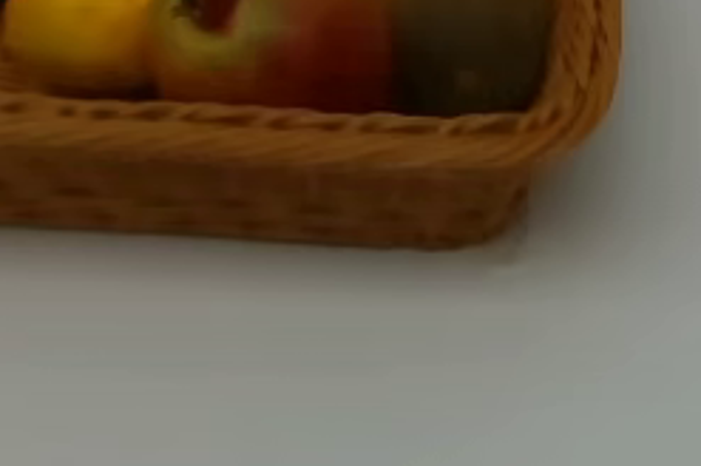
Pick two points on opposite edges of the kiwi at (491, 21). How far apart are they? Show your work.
Actual size ~ 5.2 cm
Endpoints: (393, 21), (552, 21)
Size in the image = 552 - 393 = 159 px
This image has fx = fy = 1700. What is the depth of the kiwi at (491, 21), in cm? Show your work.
Depth = focal length * actual size / size in the image = 1700 * 5.2 / 159 = 55.6 cm
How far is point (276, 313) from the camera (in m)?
0.536
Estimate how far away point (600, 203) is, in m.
0.577
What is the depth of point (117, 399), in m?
0.510
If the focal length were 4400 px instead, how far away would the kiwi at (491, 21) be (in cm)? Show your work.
Depth = focal length * actual size / size in the image = 4400 * 5.2 / 159 = 143.9 cm
